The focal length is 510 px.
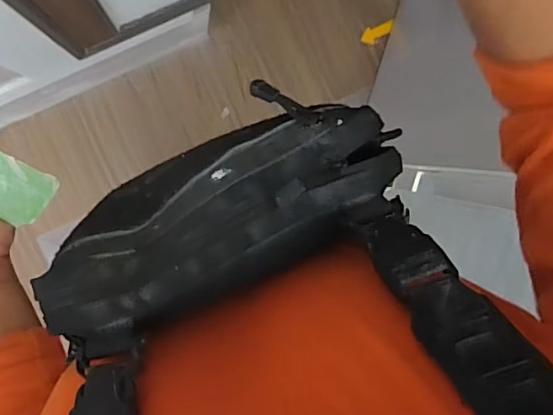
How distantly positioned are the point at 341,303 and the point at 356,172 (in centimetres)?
8.2

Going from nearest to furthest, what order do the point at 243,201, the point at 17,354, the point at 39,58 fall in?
the point at 243,201 < the point at 17,354 < the point at 39,58

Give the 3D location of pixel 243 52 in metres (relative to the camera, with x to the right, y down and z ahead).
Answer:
(-0.096, -0.432, 1.397)

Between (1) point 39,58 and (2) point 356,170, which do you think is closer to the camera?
(2) point 356,170

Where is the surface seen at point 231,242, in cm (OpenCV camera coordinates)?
(-2.8, 2.0, 30.0)

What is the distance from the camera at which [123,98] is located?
138.7 cm

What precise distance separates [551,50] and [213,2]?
1252mm

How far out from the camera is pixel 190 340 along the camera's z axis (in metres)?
0.29

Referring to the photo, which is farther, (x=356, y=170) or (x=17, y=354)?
(x=17, y=354)

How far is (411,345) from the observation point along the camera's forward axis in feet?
0.80

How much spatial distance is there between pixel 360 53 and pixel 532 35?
1226 millimetres

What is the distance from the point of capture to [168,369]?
279 mm

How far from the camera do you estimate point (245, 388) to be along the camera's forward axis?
0.26m

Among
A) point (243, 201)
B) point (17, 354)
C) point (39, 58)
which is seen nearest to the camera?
point (243, 201)

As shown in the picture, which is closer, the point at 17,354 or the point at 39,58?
the point at 17,354

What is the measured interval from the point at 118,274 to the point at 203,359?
67mm

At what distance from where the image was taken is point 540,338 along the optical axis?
0.815 feet

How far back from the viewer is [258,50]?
1.41 meters

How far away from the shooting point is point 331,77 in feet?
4.71

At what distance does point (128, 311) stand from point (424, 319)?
15.1 centimetres

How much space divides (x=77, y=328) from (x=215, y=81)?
4.017 feet

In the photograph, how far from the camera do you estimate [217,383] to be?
266 millimetres

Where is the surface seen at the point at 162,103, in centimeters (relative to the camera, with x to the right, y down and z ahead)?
(-32.9, -30.0, 142.2)
